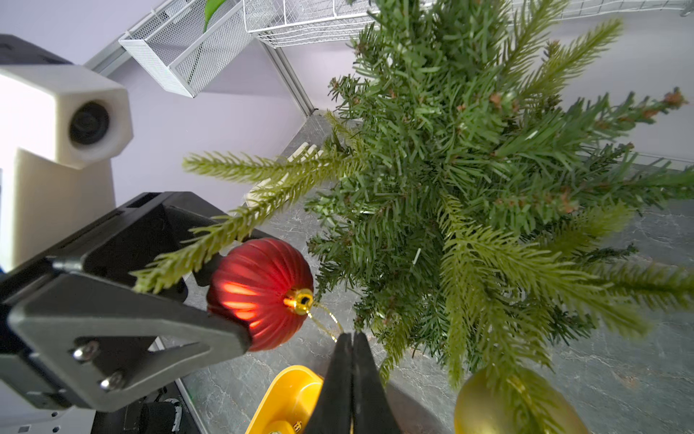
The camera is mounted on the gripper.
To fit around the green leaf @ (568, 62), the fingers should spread 0.019 meters.
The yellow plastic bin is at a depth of 0.385 meters.
